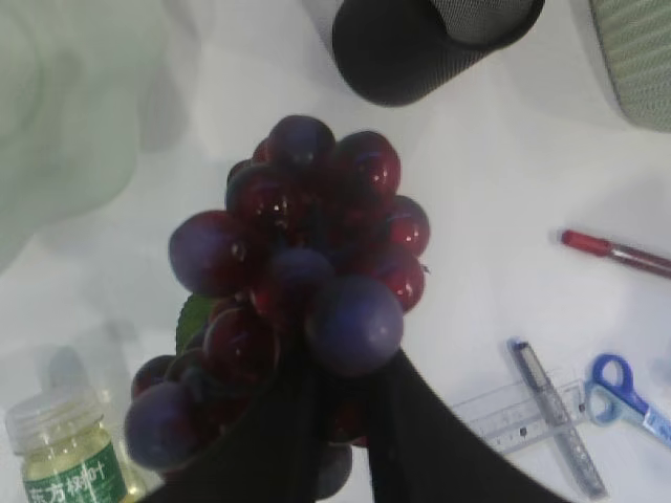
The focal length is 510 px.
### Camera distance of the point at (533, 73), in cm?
37.7 cm.

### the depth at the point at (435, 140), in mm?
352 mm.

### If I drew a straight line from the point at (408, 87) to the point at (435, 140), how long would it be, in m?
0.061 m.

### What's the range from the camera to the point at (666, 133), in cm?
41.5 cm.

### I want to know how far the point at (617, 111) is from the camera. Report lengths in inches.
15.7 in.

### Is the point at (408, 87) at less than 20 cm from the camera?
No.

